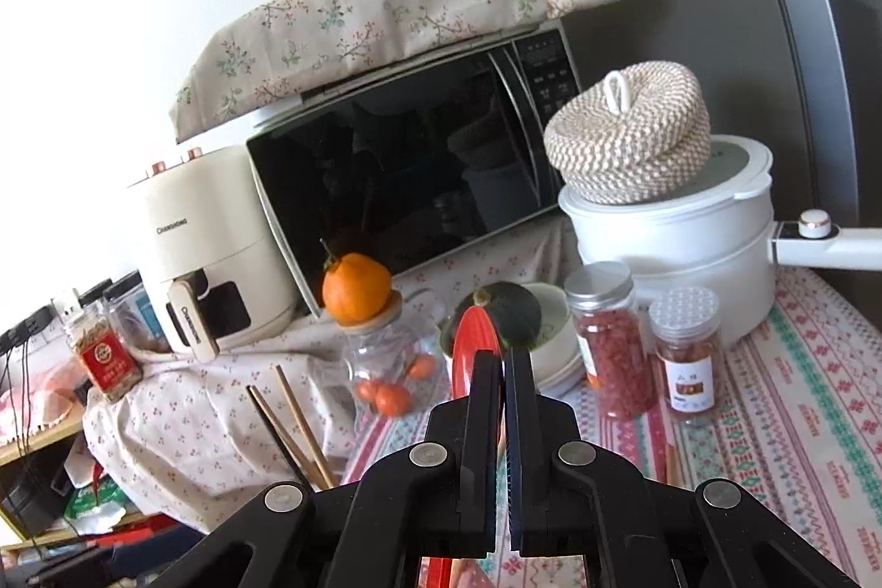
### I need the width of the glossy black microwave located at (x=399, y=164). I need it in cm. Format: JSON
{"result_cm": 26.3}

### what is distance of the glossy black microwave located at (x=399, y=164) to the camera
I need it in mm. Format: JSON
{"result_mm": 584}

